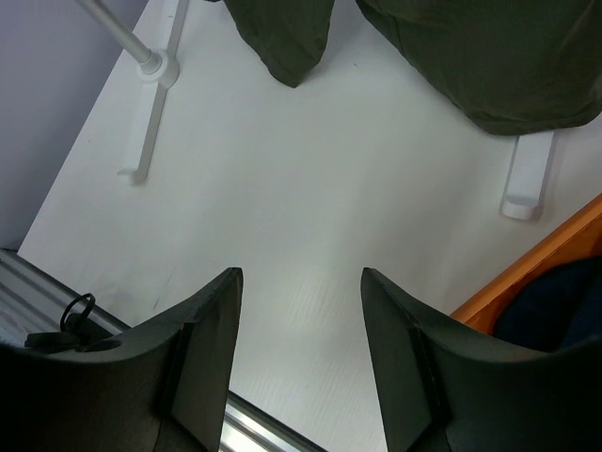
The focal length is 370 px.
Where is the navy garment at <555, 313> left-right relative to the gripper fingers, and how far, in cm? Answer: Measured left/right from the fingertips, the navy garment at <555, 313> sits 19.9 centimetres to the right.
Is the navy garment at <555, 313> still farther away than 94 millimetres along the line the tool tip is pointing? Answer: nope
